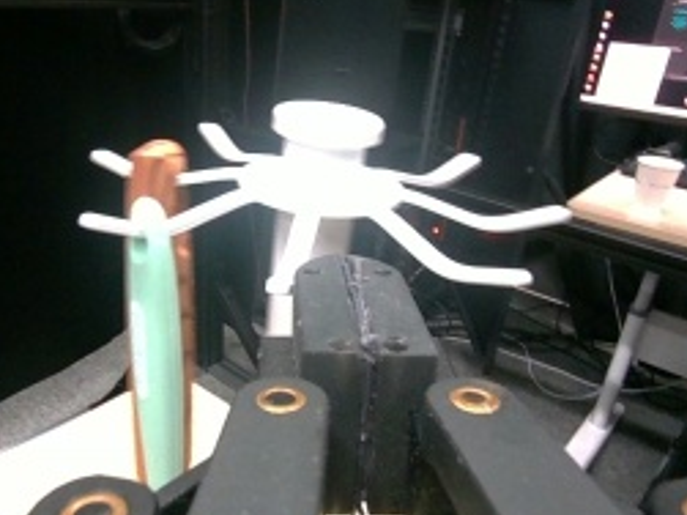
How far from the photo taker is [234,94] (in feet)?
4.995

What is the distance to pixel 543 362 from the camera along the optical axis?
6.689 feet

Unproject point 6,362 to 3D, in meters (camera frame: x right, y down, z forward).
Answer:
(-0.834, 0.261, 1.396)

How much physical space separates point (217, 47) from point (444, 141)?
3.112 ft

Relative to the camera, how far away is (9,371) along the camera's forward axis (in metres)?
1.413

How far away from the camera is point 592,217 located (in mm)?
1172

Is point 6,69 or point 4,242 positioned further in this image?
point 4,242

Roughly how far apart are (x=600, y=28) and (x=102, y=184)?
4.123 ft

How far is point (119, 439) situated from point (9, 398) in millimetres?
1030

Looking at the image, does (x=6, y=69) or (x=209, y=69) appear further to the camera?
(x=209, y=69)

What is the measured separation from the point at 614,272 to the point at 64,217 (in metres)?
1.642

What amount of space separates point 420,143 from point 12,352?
145.2cm

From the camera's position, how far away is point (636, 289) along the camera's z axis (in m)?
1.953

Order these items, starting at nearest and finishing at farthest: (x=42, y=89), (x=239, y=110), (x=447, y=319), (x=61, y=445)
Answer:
(x=61, y=445), (x=42, y=89), (x=239, y=110), (x=447, y=319)

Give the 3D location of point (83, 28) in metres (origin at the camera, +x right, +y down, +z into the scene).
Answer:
(-0.575, -0.506, 1.272)

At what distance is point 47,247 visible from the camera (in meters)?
1.387

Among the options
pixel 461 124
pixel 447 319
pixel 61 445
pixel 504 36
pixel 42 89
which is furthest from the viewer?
pixel 447 319

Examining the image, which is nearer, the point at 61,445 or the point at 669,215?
the point at 61,445

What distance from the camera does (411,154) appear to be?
2.156m

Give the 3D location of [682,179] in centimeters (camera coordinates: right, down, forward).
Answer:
(73.0, -16.8, 135.7)

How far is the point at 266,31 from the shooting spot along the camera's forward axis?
150.3 cm

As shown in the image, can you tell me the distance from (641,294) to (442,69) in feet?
3.078

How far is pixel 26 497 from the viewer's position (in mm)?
541
